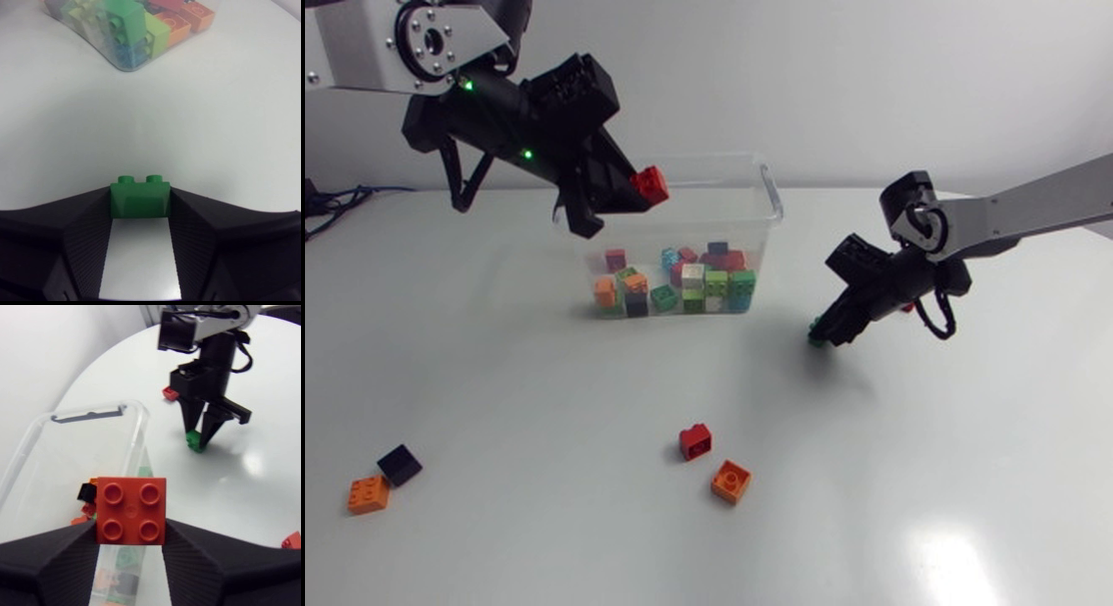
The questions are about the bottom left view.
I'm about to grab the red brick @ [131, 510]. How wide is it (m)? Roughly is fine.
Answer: 0.03 metres
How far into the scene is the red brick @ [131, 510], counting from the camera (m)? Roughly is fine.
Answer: 0.10 metres
